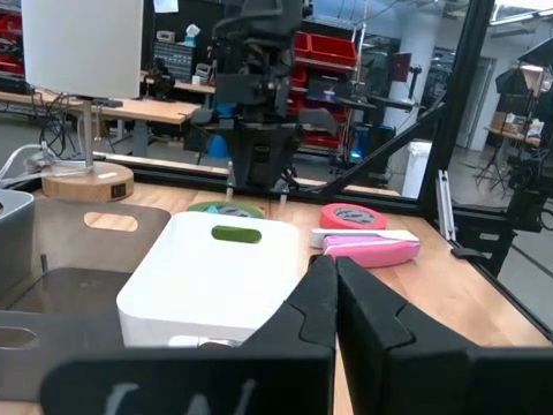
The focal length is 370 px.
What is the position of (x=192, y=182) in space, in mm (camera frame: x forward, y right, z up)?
(775, -169, 50)

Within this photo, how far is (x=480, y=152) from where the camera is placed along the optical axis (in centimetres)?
398.8

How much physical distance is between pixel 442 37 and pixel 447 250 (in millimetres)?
4329

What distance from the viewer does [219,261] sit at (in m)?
0.336

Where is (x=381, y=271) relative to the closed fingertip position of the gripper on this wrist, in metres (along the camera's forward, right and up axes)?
(0.426, 0.137, -0.073)

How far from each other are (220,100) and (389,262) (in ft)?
1.084

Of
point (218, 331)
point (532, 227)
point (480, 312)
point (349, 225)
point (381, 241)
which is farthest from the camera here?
point (532, 227)

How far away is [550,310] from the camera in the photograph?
2266 mm

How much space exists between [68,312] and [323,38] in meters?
4.735

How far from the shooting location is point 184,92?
15.629 feet

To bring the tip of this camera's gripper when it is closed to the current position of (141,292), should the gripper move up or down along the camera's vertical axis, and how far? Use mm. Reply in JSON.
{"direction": "down", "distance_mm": 41}

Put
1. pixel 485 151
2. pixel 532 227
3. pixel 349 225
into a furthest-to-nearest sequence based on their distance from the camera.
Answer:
1. pixel 485 151
2. pixel 532 227
3. pixel 349 225

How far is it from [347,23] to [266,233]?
4.754 m

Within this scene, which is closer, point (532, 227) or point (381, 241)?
point (381, 241)

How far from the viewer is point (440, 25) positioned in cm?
411.2

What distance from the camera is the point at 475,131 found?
13.118 ft

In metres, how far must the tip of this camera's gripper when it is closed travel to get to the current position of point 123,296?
0.205

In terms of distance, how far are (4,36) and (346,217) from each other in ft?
18.205

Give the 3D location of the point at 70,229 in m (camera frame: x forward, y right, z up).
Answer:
(0.424, -0.225, -0.025)

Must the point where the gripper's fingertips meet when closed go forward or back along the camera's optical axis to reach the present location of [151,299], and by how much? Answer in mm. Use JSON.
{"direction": "forward", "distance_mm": 163}

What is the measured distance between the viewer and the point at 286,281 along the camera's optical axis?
1.048ft

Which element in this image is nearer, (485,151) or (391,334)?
(391,334)

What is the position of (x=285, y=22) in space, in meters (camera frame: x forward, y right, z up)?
(0.399, 0.010, 0.197)

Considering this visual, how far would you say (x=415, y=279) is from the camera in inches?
20.66

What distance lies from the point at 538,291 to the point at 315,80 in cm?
348.9

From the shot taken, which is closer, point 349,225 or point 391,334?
point 391,334

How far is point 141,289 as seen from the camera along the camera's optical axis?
28.0 centimetres
